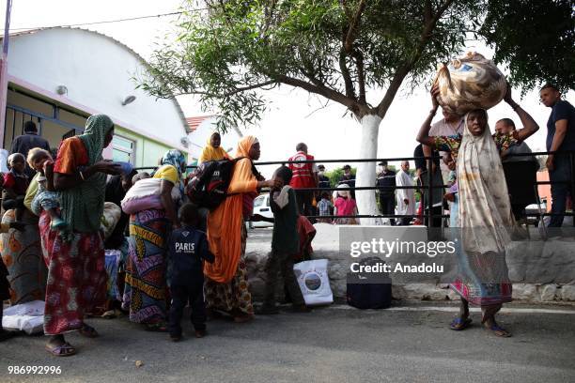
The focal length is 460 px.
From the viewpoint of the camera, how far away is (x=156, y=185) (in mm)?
4340

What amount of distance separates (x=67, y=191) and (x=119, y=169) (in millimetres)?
456

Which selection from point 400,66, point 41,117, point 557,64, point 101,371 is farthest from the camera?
point 41,117

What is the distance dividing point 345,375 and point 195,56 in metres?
6.64

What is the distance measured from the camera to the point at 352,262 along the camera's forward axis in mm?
5188

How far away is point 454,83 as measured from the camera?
393 cm

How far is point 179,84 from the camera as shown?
8.98 metres

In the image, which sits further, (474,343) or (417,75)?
(417,75)

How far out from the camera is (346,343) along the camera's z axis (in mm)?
3770

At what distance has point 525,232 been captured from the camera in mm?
5035

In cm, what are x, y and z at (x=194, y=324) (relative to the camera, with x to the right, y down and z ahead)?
(-81, 116, 405)

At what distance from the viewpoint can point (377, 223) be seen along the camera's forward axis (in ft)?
25.6

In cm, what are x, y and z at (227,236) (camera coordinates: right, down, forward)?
(-58, 44, 453)

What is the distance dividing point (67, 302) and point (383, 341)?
2550 mm

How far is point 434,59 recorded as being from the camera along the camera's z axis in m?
9.23

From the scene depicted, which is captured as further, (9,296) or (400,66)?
(400,66)

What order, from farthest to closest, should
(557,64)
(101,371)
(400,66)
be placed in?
(400,66) > (557,64) > (101,371)

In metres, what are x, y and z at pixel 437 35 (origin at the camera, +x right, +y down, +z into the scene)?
(2.78, -2.90, 8.62)

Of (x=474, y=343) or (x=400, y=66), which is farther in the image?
(x=400, y=66)

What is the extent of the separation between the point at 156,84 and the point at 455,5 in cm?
592

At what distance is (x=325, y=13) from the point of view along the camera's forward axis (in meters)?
7.13

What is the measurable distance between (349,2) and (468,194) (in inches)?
193

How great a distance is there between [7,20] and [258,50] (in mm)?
6245
